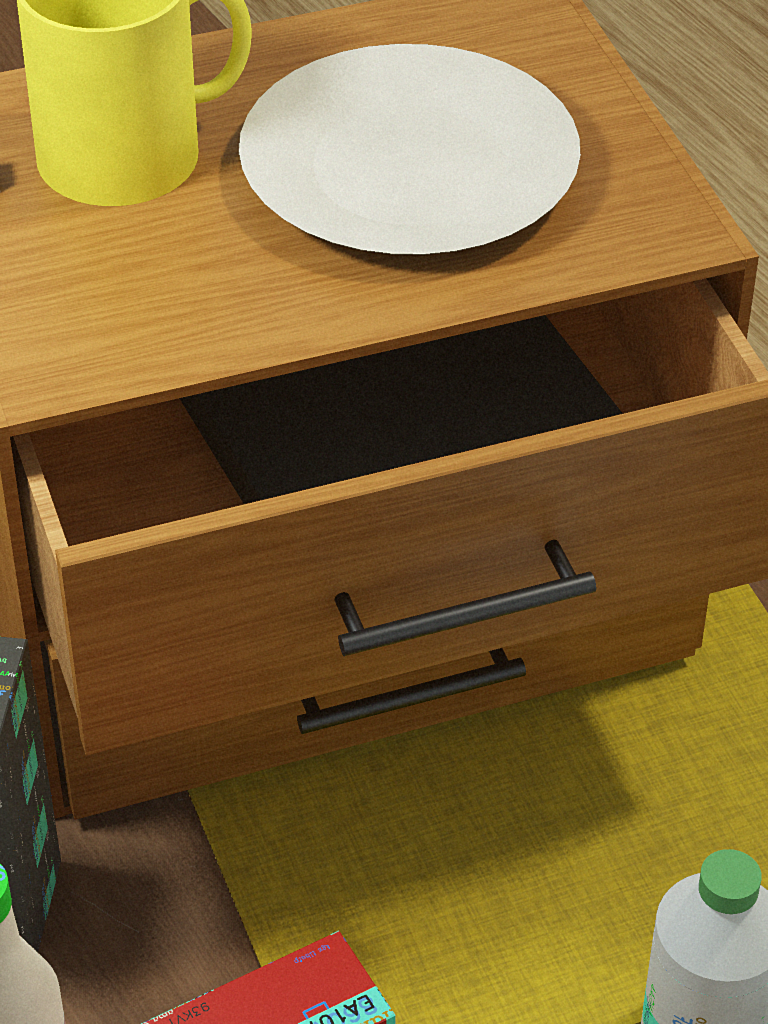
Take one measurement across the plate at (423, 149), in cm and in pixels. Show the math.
Physical span: about 18.3 cm
Endpoints: (239, 149), (579, 149)
Apparent span = 579 - 239 = 340 px
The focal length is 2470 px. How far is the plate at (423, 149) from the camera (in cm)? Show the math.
Depth = focal length * physical span / apparent span = 2470 * 18.3 / 340 = 132.9 cm
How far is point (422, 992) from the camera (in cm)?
134.1
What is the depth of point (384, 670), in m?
1.281
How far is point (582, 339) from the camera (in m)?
1.468
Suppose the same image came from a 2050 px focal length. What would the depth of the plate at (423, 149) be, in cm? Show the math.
Depth = focal length * physical span / apparent span = 2050 * 18.3 / 340 = 110.3 cm
